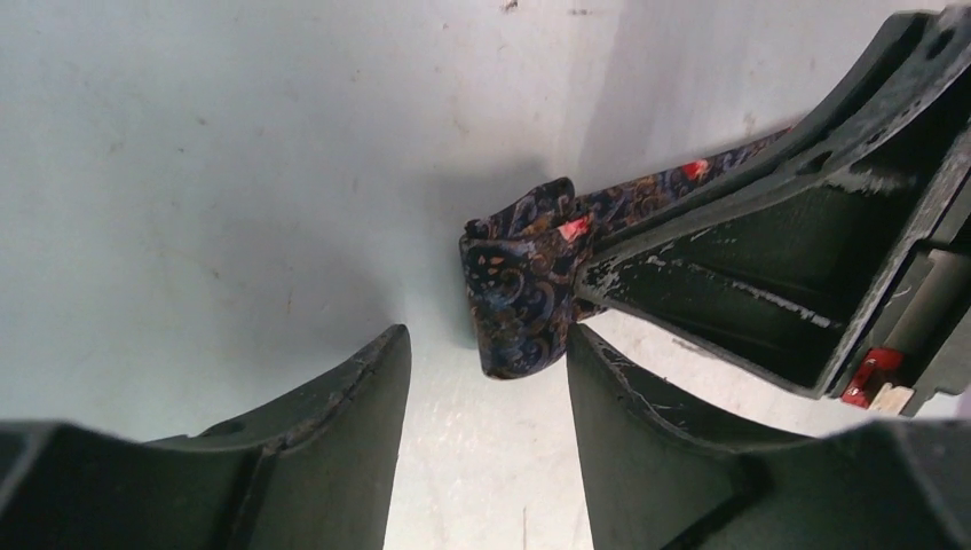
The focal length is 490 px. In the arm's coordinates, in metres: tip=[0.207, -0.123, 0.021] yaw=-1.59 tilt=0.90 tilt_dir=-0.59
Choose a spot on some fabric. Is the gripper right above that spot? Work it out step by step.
Fabric: pixel (527, 245)
Where the gripper would land: (480, 334)
Error right in the picture ≈ 0.010 m
Error up in the picture ≈ 0.027 m
Picture right, in the arm's axes = (cos(yaw), sin(yaw)) = (cos(-1.59), sin(-1.59)) = (-0.019, -1.000)
Picture up, in the arm's axes = (-sin(yaw), cos(yaw)) = (1.000, -0.019)
Move = error right × picture right + error up × picture up = 0.010 × (-0.019, -1.000) + 0.027 × (1.000, -0.019) = (0.027, -0.011) m
Target = tip + move = (0.207, -0.123) + (0.027, -0.011) = (0.234, -0.134) m
Length of the move = √(0.027² + (-0.011)²) = 0.029 m
Lined up (within 0.02 m)? 0.029 ≥ 0.02, so no
